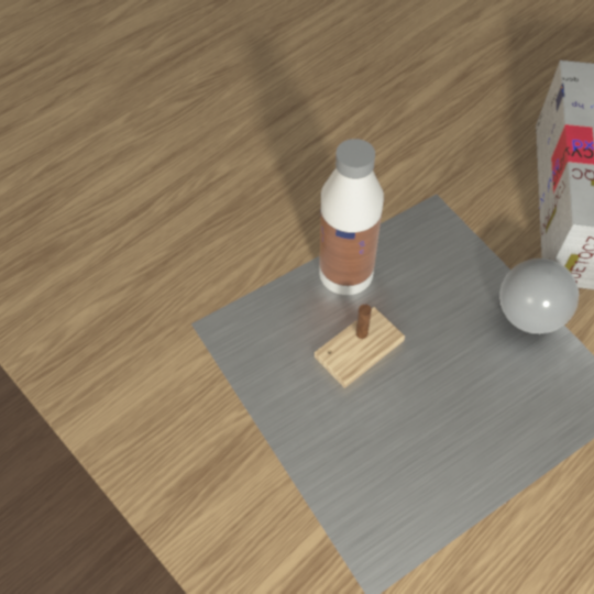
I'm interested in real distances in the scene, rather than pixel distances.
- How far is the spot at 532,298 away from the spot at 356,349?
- 0.156 m.
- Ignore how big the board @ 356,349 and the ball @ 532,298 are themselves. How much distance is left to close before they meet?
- 0.090 m.
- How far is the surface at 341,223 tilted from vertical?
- 0 degrees.
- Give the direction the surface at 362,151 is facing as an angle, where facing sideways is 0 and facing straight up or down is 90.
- 90 degrees.
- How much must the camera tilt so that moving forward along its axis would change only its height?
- 32 degrees.
